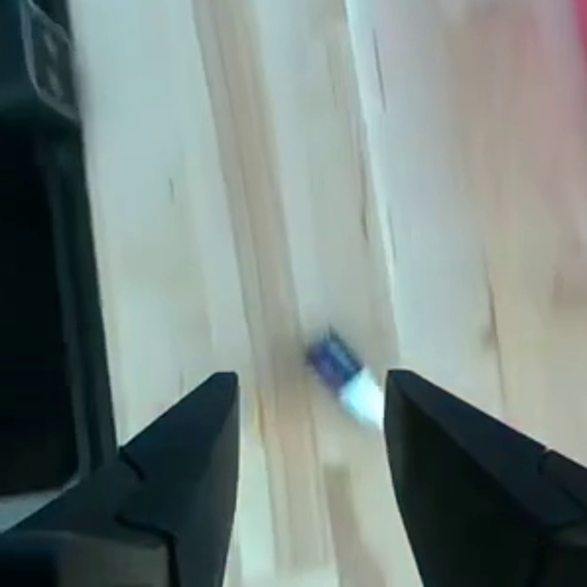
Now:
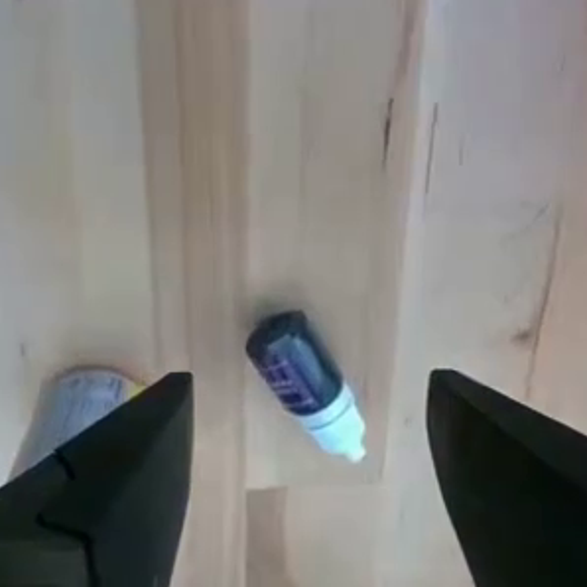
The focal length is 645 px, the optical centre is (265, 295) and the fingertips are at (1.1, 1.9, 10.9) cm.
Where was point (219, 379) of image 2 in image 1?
[292, 384]
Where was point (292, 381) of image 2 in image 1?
[339, 383]
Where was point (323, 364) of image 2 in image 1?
[357, 370]
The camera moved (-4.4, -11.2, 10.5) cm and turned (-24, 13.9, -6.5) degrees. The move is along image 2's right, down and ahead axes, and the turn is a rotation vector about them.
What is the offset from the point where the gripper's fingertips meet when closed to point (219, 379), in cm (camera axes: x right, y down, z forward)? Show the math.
In image 1: (292, 384)
Lens distortion: small
Without the rotation = (292, 384) rotated by (24, -13.9, 6.5) degrees = (135, 100)
Shift in y = 100 - 379 = -279 px
Pixels from centre = 100 - 295 = -195 px
Depth = (focal length × move down - pixels from centre × move ahead) / shift = (645 × (-11.2) - (-195) × 10.5) / (-279) = (-7224 - (-2047.5)) / (-279) = -5176.5 / (-279) = 18.6 cm
Right of the camera = (x - centre x) × depth / focal length = (219 - 265) × 18.6 / 645 = -1.3 cm
Down from the camera = (y - centre y) × depth / focal length = (379 - 295) × 18.6 / 645 = 2.4 cm
From the fingertips = (right, down, depth) - fingertips = (-1.3, 2.4, 18.6) - (1.1, 1.9, 10.9) = (-2.4, 0.5, 7.7) cm
Would the fingertips close on that exact spot? no
